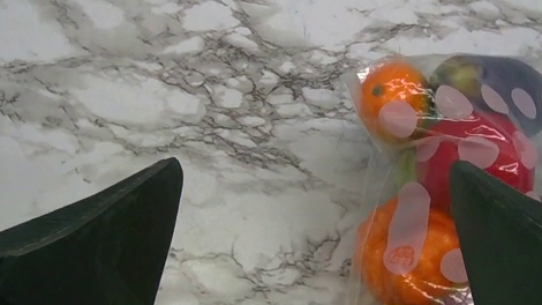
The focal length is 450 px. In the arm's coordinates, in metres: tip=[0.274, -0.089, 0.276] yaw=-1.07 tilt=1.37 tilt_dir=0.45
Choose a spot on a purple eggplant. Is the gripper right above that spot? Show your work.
Purple eggplant: at (504, 84)
Where the gripper would land: (249, 281)
Gap right in the picture: about 0.166 m
Gap up in the picture: about 0.124 m
Picture right, in the arm's axes = (cos(yaw), sin(yaw)) = (cos(-1.07), sin(-1.07)) = (0.480, -0.877)
Picture up, in the arm's axes = (-sin(yaw), cos(yaw)) = (0.877, 0.480)
Move = gap right * picture right + gap up * picture up = 0.166 * (0.480, -0.877) + 0.124 * (0.877, 0.480) = (0.188, -0.086) m
Goal = tip + move = (0.274, -0.089) + (0.188, -0.086) = (0.462, -0.175) m
Length of the move = sqrt(0.188^2 + (-0.086)^2) = 0.207 m
Lined up (within 0.02 m)? 0.207 >= 0.02, so no
